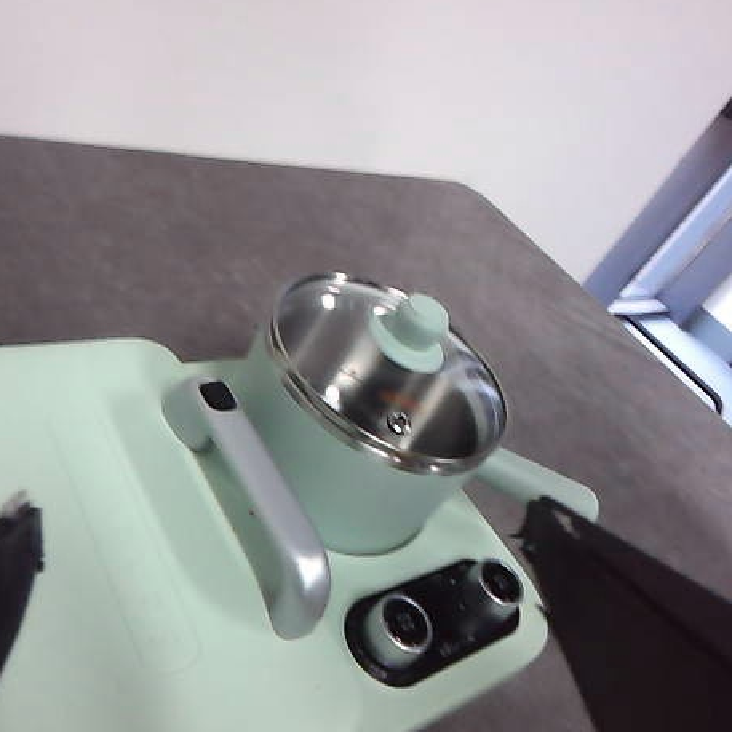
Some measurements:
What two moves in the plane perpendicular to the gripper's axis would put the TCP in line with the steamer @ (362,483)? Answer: right: 0.04 metres, then down: 0.13 metres
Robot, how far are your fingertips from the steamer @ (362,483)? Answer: roughly 0.27 metres
